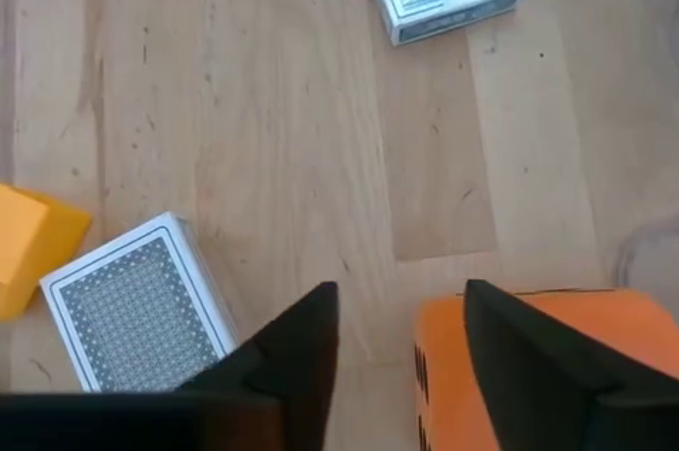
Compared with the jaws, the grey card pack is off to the left.
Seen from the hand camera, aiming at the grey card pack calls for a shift down.
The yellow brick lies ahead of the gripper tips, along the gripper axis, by 7.8 centimetres.
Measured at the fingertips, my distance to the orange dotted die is 3.8 centimetres.
